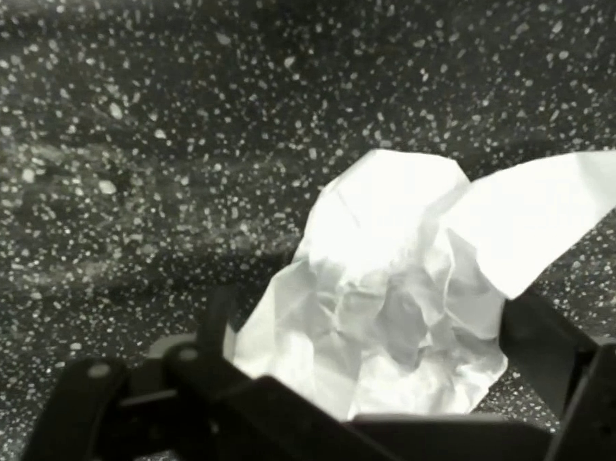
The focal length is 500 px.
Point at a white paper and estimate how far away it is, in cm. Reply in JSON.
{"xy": [429, 244], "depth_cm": 15.8}
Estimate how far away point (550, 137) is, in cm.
15.8
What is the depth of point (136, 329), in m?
0.191
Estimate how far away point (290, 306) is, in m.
0.166
